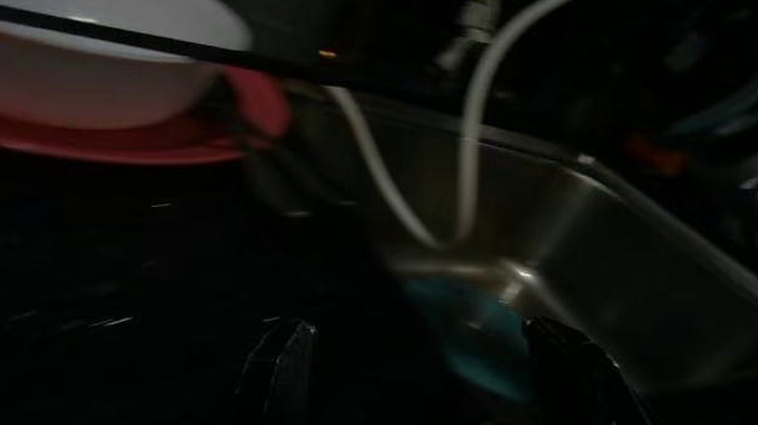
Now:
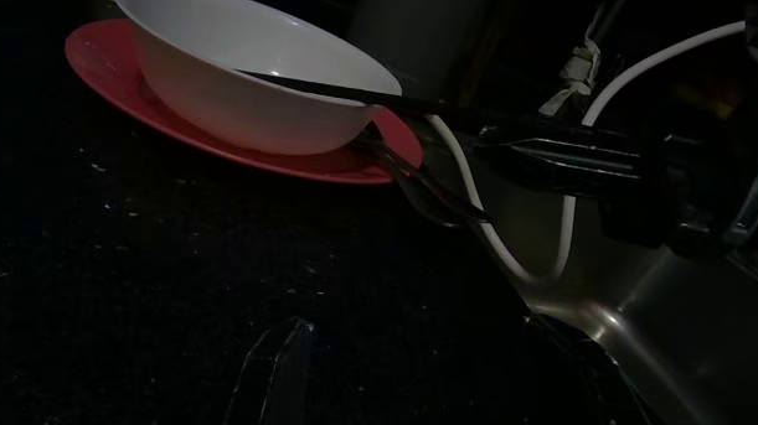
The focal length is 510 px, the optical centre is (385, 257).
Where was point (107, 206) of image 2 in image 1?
out of view
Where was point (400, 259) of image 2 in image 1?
[248, 263]
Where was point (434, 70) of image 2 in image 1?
[312, 11]
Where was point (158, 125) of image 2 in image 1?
out of view
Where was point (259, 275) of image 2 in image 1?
[22, 320]
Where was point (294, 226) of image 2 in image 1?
[96, 234]
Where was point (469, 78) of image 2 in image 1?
[357, 21]
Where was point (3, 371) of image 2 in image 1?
out of view
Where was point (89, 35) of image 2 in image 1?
out of view
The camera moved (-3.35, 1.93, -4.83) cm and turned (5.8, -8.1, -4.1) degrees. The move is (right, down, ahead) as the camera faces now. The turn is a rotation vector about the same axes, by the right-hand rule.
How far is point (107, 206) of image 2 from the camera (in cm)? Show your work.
In image 1: out of view, so can't triangulate
Depth ~ 20.1 cm
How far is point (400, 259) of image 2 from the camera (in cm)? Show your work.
In image 1: (248, 263)
Lens distortion: small
Corrected for the turn = (248, 263) rotated by (-5.8, 8.1, 4.1) degrees = (321, 307)
Parallax in x = 321 - 400 = -79 px
Pixels from centre = 321 - 385 = -64 px
Depth = (focal length * move right - pixels from centre * move ahead) / parallax = (510 * (-3.35) - (-64) * (-4.83)) / (-79) = (-1708.5 - 309.12) / (-79) = -2017.62 / (-79) = 25.5 cm
